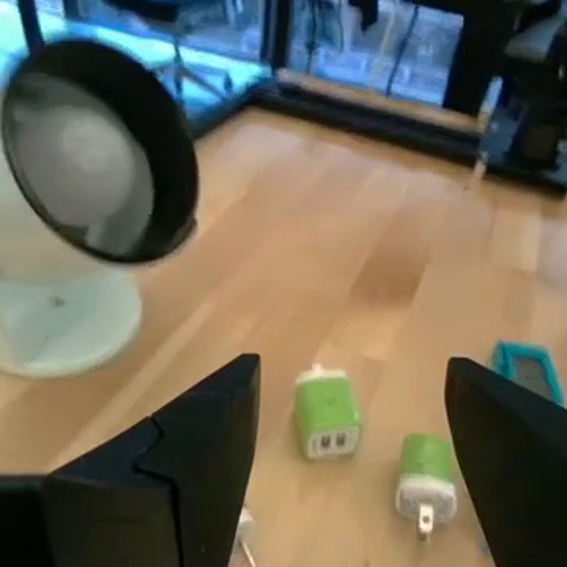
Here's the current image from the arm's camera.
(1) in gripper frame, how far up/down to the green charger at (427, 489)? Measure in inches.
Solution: Go 4.8 in down.
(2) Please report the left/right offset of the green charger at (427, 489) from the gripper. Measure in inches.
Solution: Looks like 2.0 in to the right.
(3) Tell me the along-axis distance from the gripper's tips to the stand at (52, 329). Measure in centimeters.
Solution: That'd be 19.7 cm.
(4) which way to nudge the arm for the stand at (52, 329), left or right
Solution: From what I can see, left.
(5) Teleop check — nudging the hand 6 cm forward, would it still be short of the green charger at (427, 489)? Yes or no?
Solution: yes
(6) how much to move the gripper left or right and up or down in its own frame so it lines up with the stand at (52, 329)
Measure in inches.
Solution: Go 6.7 in to the left and 3.1 in down.
